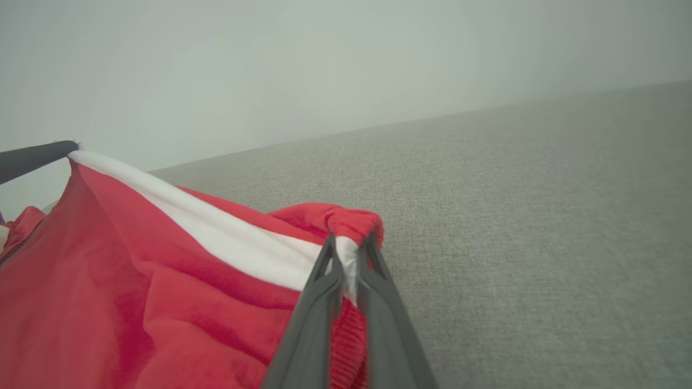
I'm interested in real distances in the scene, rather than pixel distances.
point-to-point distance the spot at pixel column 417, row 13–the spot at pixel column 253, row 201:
14.1 inches
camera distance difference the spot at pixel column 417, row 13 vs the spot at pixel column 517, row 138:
6.2 inches
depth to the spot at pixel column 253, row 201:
9.2 inches
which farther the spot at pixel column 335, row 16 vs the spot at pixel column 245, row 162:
the spot at pixel column 335, row 16
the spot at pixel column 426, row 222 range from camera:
6.4 inches
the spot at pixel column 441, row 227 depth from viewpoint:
6.2 inches
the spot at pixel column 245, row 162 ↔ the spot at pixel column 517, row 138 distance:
11.0 inches
